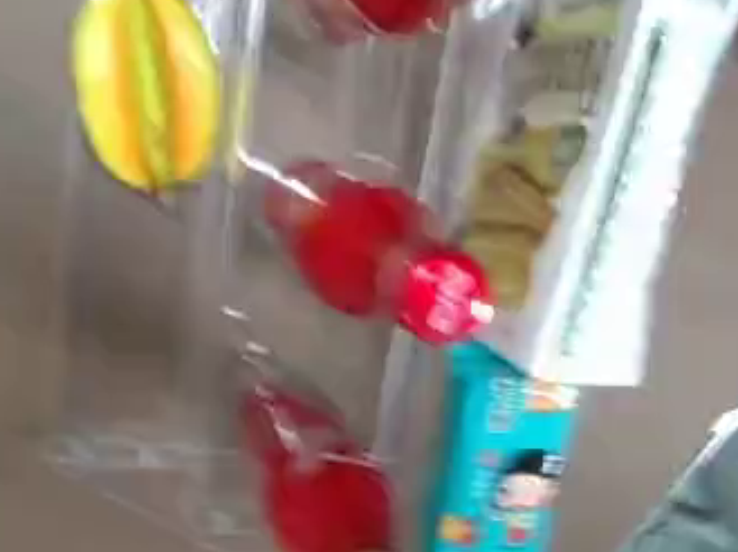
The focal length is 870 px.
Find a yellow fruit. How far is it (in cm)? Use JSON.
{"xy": [144, 63], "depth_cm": 40.7}
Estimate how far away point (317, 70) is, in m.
0.48
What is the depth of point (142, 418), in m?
0.52
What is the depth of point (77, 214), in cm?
48.2
